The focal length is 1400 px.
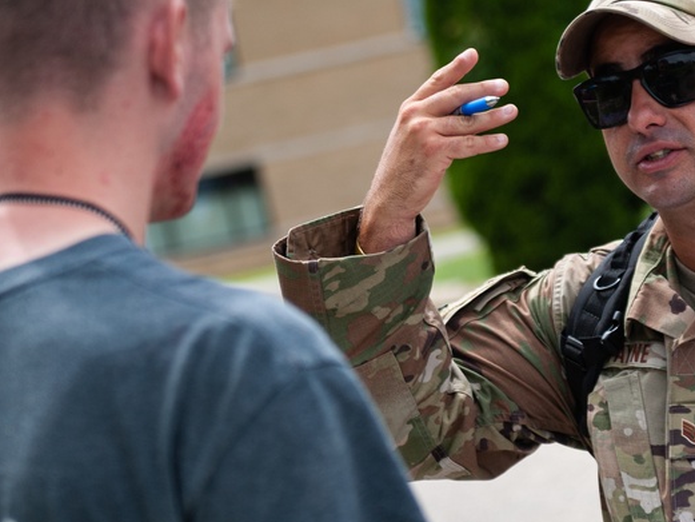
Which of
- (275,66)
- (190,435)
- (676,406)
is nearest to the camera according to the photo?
(190,435)

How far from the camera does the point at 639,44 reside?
2.84 m

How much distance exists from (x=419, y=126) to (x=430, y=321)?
43 cm

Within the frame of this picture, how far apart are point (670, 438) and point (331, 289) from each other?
714mm

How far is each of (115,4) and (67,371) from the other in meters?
0.40

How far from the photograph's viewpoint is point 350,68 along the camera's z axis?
104 feet

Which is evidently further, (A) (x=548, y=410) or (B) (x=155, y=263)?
(A) (x=548, y=410)

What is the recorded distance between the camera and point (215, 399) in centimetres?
139

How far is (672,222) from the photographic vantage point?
9.43 feet

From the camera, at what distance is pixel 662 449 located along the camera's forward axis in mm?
2698

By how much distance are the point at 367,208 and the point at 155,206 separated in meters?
1.17

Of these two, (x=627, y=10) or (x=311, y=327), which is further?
(x=627, y=10)

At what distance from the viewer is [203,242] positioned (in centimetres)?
3195

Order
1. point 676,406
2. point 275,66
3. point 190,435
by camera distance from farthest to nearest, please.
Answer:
point 275,66, point 676,406, point 190,435

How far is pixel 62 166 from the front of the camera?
5.07 ft

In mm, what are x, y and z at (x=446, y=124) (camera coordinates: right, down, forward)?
(190, -262, 2695)

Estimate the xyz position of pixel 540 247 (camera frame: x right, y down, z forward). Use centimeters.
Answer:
(204, -14, 1470)

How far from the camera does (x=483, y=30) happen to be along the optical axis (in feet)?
49.8

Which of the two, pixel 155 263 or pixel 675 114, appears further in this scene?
pixel 675 114

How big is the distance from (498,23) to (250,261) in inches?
677

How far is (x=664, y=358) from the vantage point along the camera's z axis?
108 inches

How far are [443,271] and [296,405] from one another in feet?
59.9

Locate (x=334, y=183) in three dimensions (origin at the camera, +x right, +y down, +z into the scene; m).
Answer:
(-0.30, -1.75, 31.72)
